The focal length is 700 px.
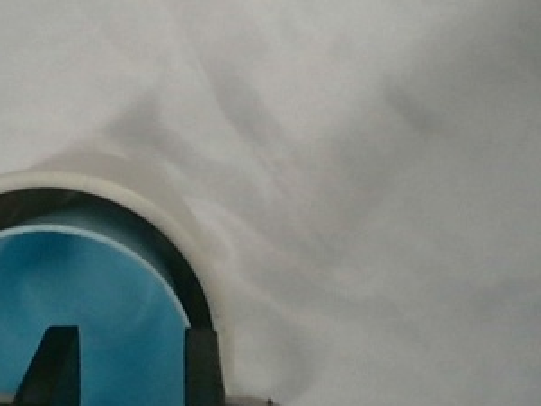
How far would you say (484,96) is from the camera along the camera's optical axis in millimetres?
278

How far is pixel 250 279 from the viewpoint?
0.886ft

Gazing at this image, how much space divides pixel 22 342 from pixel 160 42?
11.9cm

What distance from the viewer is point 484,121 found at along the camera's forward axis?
27.9 cm

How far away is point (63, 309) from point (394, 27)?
161 millimetres

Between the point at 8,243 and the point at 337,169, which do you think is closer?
the point at 8,243

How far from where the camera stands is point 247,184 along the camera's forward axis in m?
0.267

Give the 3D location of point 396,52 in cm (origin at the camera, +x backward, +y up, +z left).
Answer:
(-27.2, 5.8, -4.8)

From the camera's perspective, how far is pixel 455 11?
0.899ft

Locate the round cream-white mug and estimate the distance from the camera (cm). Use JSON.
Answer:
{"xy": [42, 203], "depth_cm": 18.2}

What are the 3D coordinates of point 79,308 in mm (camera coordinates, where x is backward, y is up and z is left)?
(-233, -35, 64)

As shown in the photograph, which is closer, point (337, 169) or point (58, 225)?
point (58, 225)

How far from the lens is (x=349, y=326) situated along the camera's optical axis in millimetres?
277

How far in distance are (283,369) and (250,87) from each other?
10.8 cm

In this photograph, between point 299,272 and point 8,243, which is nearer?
point 8,243

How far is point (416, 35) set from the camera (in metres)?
0.272

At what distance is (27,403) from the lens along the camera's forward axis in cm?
12.7

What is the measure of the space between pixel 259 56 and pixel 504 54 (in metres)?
0.094
